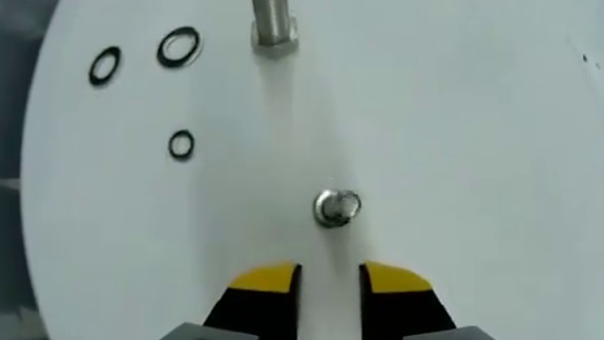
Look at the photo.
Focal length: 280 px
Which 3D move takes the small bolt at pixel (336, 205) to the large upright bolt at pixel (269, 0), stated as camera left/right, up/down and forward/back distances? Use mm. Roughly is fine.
left by 34 millimetres; up by 105 millimetres; back by 19 millimetres

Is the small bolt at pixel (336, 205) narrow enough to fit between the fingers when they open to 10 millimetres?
no

